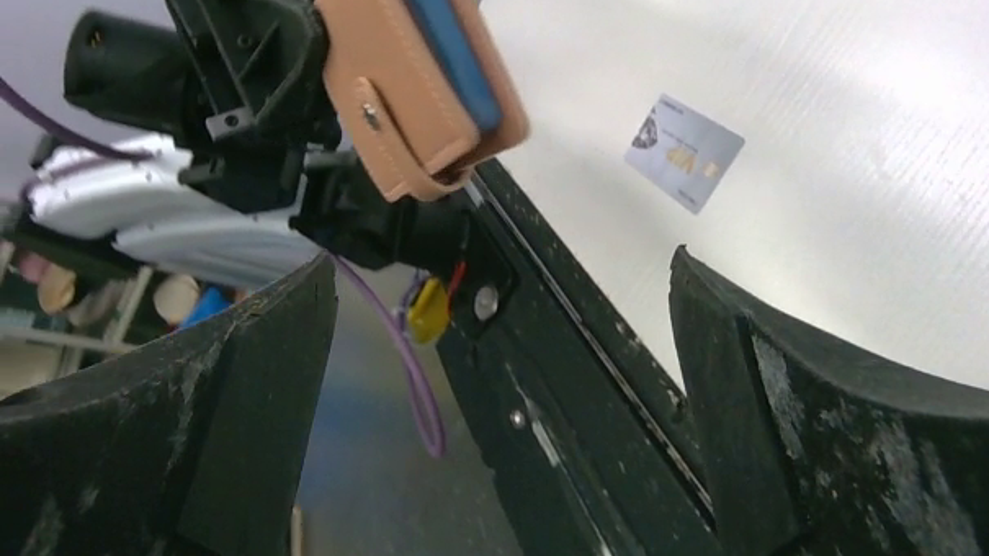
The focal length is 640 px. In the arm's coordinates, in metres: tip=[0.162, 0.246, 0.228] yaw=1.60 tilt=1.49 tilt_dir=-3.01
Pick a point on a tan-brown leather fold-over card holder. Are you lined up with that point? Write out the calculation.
Tan-brown leather fold-over card holder: pixel (416, 77)
Going straight down, the gripper lands at: (911, 406)
Gap right in the image: about -0.009 m
Gap up in the image: about 0.054 m
Image right, in the arm's axes = (cos(yaw), sin(yaw)) = (cos(1.60), sin(1.60)) = (-0.029, 1.000)
Image up, in the arm's axes = (-sin(yaw), cos(yaw)) = (-1.000, -0.029)
Move = gap right * image right + gap up * image up = -0.009 * (-0.029, 1.000) + 0.054 * (-1.000, -0.029) = (-0.054, -0.011) m
Goal = tip + move = (0.162, 0.246) + (-0.054, -0.011) = (0.108, 0.235) m
Length of the move = sqrt((-0.054)^2 + (-0.011)^2) = 0.055 m
Lined up (within 0.02 m)? 0.055 >= 0.02, so no
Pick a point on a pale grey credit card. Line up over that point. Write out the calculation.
Pale grey credit card: pixel (680, 149)
Going straight down, the gripper lands at: (911, 406)
Gap right in the image: about -0.088 m
Gap up in the image: about 0.178 m
Image right, in the arm's axes = (cos(yaw), sin(yaw)) = (cos(1.60), sin(1.60)) = (-0.029, 1.000)
Image up, in the arm's axes = (-sin(yaw), cos(yaw)) = (-1.000, -0.029)
Move = gap right * image right + gap up * image up = -0.088 * (-0.029, 1.000) + 0.178 * (-1.000, -0.029) = (-0.175, -0.093) m
Goal = tip + move = (0.162, 0.246) + (-0.175, -0.093) = (-0.013, 0.153) m
Length of the move = sqrt((-0.175)^2 + (-0.093)^2) = 0.198 m
Lined up before moving (within 0.02 m)? 0.198 >= 0.02, so no
